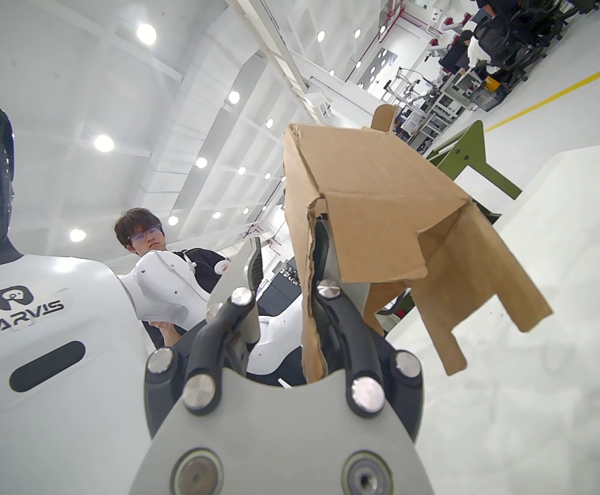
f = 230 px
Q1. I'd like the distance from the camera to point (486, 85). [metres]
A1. 3.11 metres

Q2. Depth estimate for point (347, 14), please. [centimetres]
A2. 419 centimetres

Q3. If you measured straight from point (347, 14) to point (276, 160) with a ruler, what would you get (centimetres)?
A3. 331 centimetres

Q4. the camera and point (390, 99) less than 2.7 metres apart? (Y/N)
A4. N

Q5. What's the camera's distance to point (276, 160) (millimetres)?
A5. 5853 millimetres

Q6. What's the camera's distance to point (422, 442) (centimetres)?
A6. 31 centimetres

